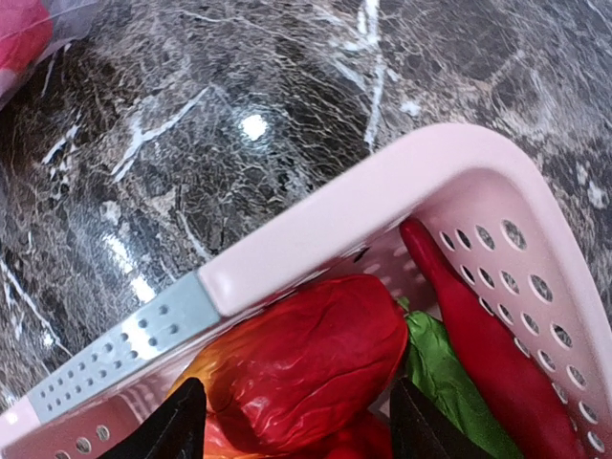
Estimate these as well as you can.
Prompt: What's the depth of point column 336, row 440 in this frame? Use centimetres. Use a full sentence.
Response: The range from the camera to point column 336, row 440 is 9.1 cm.

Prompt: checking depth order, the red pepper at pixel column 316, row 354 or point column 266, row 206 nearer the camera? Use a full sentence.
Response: Of the red pepper at pixel column 316, row 354 and point column 266, row 206, nearest the camera position is the red pepper at pixel column 316, row 354.

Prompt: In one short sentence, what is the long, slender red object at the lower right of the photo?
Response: It appears to be a red chilli pepper.

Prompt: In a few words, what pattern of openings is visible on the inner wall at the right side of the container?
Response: Rows of small rounded holes

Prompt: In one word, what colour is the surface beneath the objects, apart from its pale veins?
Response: Grey

